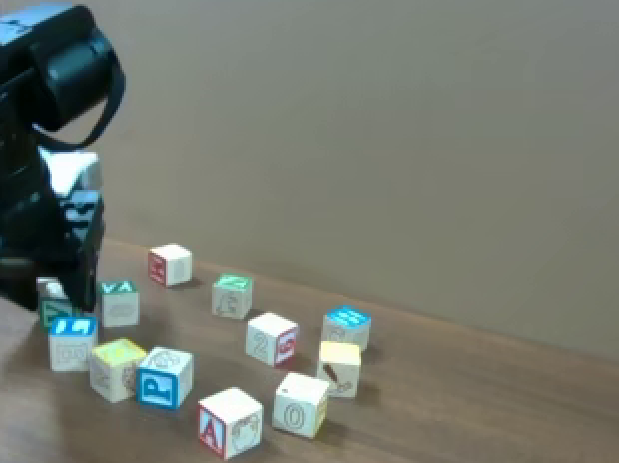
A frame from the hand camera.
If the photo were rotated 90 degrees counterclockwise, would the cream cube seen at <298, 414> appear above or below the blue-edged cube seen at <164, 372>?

Above.

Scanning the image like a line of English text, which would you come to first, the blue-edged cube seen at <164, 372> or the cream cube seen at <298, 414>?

The blue-edged cube.

